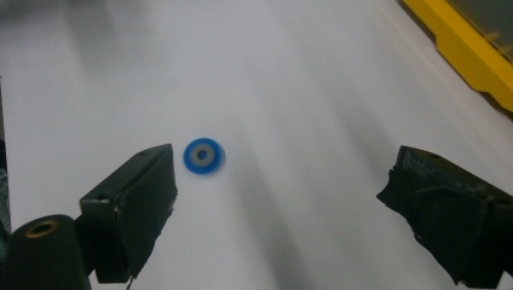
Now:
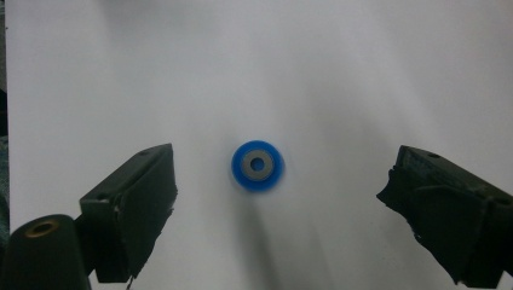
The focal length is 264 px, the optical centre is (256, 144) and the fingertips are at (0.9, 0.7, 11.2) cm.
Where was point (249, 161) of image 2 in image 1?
[196, 153]
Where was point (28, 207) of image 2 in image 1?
[26, 208]
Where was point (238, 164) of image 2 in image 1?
[188, 156]
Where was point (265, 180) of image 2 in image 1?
[208, 166]
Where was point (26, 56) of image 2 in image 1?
[18, 95]
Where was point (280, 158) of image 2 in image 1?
[219, 149]
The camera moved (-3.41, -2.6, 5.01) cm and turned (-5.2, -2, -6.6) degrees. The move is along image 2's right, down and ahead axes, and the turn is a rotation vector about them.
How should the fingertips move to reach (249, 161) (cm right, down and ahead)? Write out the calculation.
Match in image 1: (196, 153)
Lens distortion: small
With the camera's turn undone = (196, 153) rotated by (5.2, 2, 6.6) degrees = (206, 123)
Parallax in x = 206 − 249 = -43 px
Pixels from centre = 206 − 256 = -50 px
Depth = (focal length × move right − pixels from centre × move ahead) / parallax = (264 × (-3.41) − (-50) × 5.01) / (-43) = (-900.24 − (-250.5)) / (-43) = -649.74 / (-43) = 15.1 cm
Right of the camera = (x − centre x) × depth / focal length = (249 − 256) × 15.1 / 264 = -0.4 cm
Down from the camera = (y − centre y) × depth / focal length = (161 − 144) × 15.1 / 264 = 1.0 cm
Offset = (right, down, depth) − fingertips = (-0.4, 1.0, 15.1) − (0.9, 0.7, 11.2) = (-1.3, 0.3, 3.9) cm
Is that point where the fingertips would close? no
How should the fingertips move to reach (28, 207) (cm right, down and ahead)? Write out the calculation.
Match in image 1: (26, 208)
Lens distortion: small
With the camera's turn undone = (26, 208) rotated by (5.2, 2, 6.6) degrees = (40, 157)
Parallax in y = 157 − 207 = -50 px
Pixels from centre = 157 − 144 = 13 px
Depth = (focal length × move down − pixels from centre × move ahead) / parallax = (264 × (-2.6) − 13 × 5.01) / (-50) = (-686.4 − 65.13) / (-50) = -751.53 / (-50) = 15.0 cm
Right of the camera = (x − centre x) × depth / focal length = (28 − 256) × 15.0 / 264 = -13.0 cm
Down from the camera = (y − centre y) × depth / focal length = (207 − 144) × 15.0 / 264 = 3.6 cm
Offset = (right, down, depth) − fingertips = (-13.0, 3.6, 15.0) − (0.9, 0.7, 11.2) = (-13.9, 2.9, 3.8) cm
Is that point where the fingertips would close? no
